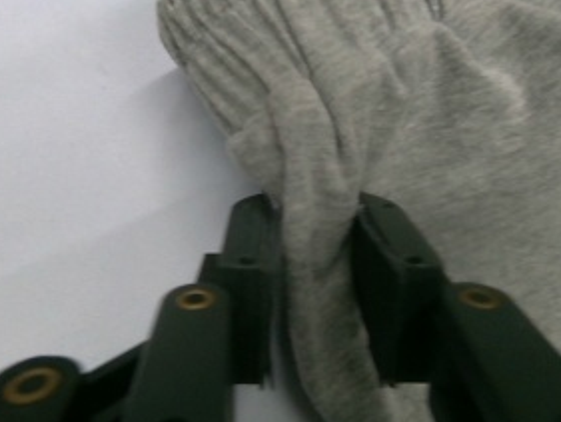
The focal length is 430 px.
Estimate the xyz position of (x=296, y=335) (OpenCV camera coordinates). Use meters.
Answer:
(0.003, 0.024, 0.086)

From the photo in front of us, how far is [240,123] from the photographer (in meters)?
0.09

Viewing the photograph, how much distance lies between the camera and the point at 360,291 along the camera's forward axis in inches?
3.31

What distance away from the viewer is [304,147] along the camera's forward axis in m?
0.08

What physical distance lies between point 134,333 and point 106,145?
52 millimetres

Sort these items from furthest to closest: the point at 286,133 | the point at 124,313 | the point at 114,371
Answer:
the point at 124,313, the point at 286,133, the point at 114,371

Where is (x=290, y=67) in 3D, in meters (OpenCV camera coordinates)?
(0.002, -0.029, 0.087)

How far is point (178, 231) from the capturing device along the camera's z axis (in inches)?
4.48

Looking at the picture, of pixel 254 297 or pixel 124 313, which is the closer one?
pixel 254 297

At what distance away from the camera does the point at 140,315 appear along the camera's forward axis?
0.10 metres

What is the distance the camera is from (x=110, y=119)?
12.3cm

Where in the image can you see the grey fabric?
(492, 117)

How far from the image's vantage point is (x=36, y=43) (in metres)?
0.13

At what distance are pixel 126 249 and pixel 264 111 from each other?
0.05 m

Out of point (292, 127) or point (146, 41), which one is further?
point (146, 41)

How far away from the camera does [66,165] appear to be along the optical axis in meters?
0.12

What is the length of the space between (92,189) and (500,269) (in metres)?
0.10

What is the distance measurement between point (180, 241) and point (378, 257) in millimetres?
57
